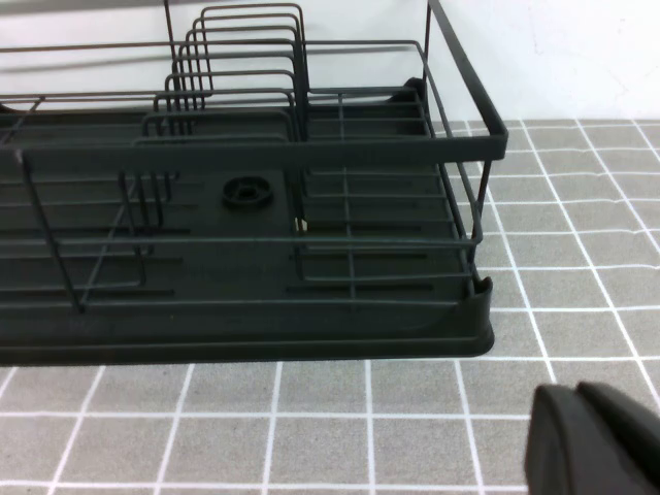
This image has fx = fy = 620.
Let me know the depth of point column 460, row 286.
34.9 centimeters
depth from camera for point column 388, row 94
53.2 centimeters
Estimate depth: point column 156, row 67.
54.4 centimeters
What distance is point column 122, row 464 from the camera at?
27.8 centimeters
